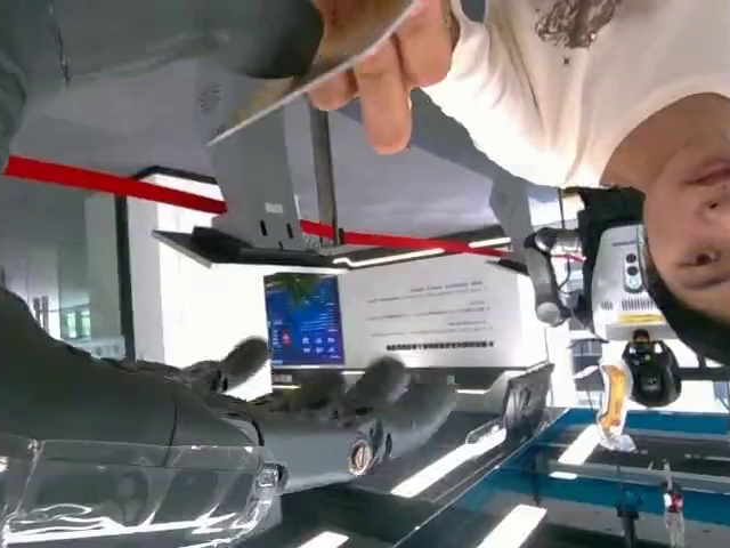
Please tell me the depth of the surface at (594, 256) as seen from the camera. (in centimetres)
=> 166.9
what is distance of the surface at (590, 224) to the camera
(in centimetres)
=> 171.3
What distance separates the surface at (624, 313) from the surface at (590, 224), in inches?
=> 12.4
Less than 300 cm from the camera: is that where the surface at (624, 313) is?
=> Yes.
